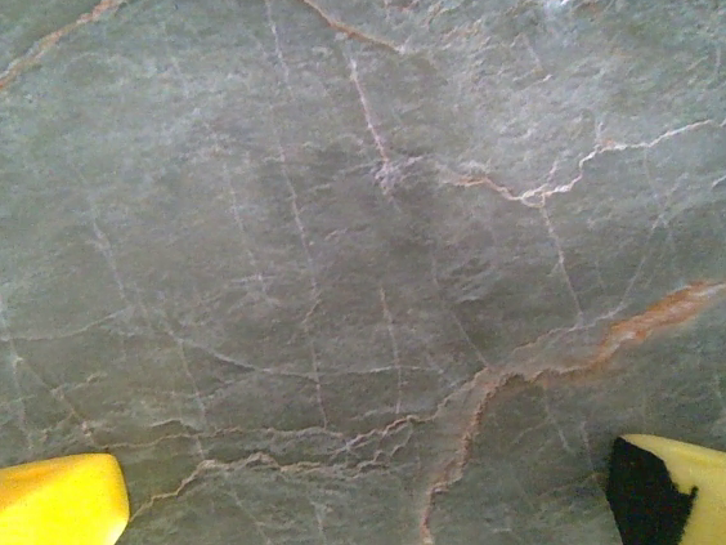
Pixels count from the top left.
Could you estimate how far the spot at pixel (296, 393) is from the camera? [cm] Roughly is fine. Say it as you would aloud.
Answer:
nine centimetres
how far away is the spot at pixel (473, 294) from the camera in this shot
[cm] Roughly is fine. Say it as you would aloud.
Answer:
nine centimetres
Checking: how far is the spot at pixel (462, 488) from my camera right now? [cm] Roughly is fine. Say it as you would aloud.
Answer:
nine centimetres
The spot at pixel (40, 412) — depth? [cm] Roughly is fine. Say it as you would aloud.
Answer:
nine centimetres
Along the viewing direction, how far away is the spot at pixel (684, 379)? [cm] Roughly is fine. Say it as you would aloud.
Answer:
nine centimetres
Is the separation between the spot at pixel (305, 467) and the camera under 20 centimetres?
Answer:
yes
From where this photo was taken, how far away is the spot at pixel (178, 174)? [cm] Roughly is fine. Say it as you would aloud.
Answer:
nine centimetres
